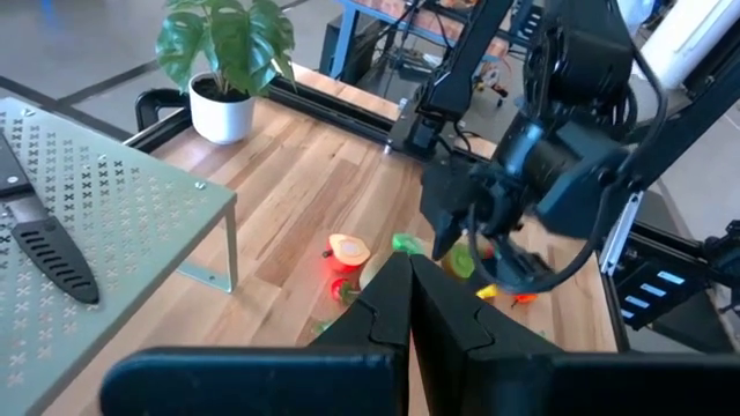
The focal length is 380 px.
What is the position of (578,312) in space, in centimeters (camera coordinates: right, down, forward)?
(30.7, 15.1, 55.1)

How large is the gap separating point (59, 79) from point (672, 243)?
2979 mm

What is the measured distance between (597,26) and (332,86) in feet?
2.098

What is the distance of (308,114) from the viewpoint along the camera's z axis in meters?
0.751

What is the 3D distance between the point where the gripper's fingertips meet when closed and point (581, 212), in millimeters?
225

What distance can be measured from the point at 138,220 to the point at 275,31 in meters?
0.319

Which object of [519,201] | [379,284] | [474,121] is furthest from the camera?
[474,121]

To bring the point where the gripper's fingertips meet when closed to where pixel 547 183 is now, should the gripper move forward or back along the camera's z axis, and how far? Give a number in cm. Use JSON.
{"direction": "forward", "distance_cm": 17.7}

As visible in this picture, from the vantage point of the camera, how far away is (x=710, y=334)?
1.843m

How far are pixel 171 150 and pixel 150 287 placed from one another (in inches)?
15.21

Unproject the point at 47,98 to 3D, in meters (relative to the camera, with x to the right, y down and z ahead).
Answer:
(-1.795, -0.623, 2.047)

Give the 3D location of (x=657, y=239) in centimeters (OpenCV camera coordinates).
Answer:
(54.6, 5.5, 70.9)

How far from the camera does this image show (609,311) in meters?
0.571

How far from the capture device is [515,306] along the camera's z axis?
0.526 metres

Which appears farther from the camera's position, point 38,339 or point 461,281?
point 461,281

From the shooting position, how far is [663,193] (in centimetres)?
308.3

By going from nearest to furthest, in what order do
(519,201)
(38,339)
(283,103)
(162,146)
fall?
(38,339) → (519,201) → (162,146) → (283,103)

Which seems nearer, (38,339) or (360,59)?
(38,339)

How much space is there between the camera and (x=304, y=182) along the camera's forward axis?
602mm

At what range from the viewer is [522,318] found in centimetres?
51.4

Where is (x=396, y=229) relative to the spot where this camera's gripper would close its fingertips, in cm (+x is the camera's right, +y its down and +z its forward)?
(2.6, 0.9, 46.8)

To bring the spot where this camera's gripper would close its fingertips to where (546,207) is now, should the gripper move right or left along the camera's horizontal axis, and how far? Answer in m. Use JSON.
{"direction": "right", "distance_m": 0.121}

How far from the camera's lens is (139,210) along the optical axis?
29.1 centimetres

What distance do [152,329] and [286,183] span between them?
0.927ft

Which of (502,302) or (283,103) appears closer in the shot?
(502,302)

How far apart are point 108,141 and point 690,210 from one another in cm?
367.5

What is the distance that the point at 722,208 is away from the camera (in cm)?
265.3
